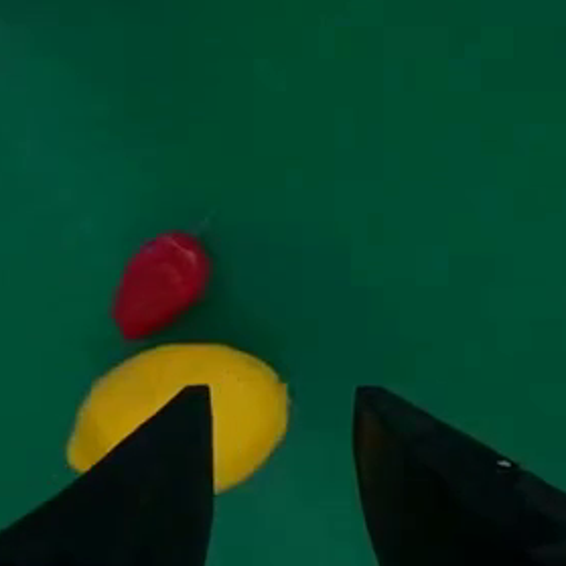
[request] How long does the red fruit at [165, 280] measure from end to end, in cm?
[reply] 3.6 cm
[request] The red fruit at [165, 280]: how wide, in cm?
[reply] 2.2 cm
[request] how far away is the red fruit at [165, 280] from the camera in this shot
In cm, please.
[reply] 21.4 cm
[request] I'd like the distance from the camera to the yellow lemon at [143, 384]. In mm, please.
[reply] 198 mm
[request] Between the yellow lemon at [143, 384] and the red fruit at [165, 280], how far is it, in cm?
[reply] 3.5 cm
